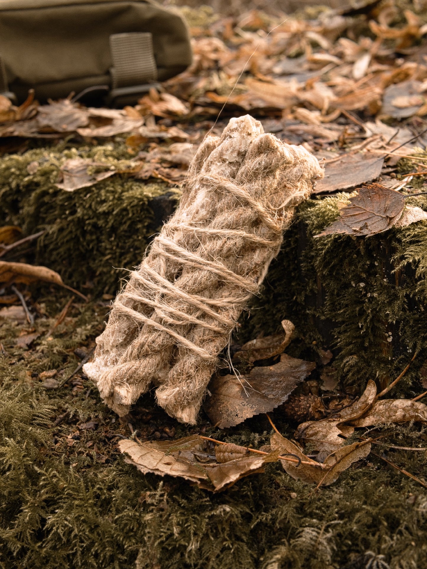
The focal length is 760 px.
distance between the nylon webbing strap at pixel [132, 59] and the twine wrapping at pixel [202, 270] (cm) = 25.0
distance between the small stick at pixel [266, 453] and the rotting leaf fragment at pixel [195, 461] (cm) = 2.5
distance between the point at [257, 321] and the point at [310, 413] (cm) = 5.4
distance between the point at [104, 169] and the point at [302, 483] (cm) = 19.4
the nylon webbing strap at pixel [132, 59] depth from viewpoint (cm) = 48.4
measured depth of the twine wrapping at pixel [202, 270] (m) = 0.282
